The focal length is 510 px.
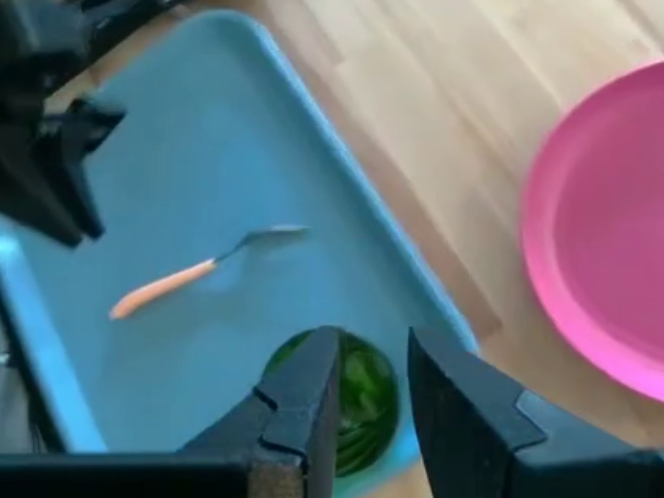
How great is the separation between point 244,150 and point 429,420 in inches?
16.71

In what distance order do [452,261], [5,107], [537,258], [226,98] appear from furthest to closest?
[226,98], [452,261], [537,258], [5,107]

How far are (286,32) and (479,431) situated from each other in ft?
1.612

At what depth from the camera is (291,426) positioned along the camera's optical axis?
2.48 inches

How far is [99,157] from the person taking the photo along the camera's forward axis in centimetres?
52.3

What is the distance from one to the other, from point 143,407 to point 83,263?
158mm

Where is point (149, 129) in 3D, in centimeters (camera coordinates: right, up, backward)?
(-18.4, 12.0, -51.4)

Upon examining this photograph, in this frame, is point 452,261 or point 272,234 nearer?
point 452,261

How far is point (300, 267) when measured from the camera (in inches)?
17.68

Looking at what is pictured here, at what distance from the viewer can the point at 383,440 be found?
0.403m

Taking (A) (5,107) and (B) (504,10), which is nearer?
(A) (5,107)

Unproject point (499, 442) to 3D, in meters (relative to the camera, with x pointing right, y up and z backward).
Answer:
(0.021, -0.024, -0.062)

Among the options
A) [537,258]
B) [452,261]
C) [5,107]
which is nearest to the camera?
[5,107]

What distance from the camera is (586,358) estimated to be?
0.349 metres

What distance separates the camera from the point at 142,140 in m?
0.514

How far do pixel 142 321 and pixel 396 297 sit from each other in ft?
0.791

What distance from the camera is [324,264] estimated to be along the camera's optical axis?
444mm

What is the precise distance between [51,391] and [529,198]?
1.514ft

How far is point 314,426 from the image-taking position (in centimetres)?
6.4

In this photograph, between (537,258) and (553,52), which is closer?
(537,258)

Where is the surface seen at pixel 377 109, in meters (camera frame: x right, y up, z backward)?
(0.041, 0.125, -0.458)

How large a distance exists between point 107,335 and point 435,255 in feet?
1.044

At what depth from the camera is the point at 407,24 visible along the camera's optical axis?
0.465m
